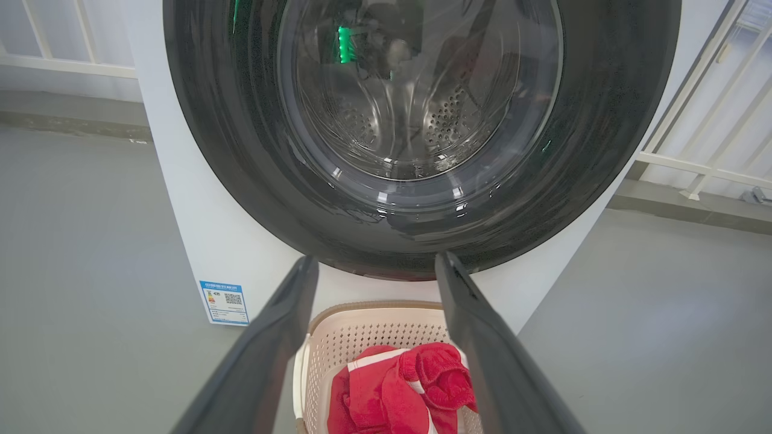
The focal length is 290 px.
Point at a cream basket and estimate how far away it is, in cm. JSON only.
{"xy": [368, 331], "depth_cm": 47.1}
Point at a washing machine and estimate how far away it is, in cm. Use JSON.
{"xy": [241, 266], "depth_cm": 42.0}
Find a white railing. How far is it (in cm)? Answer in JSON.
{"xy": [699, 169], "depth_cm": 108.1}
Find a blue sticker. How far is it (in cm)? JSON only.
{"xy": [224, 302], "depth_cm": 46.5}
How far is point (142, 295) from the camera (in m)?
0.531
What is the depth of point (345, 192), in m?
0.362
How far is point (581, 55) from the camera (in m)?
0.264
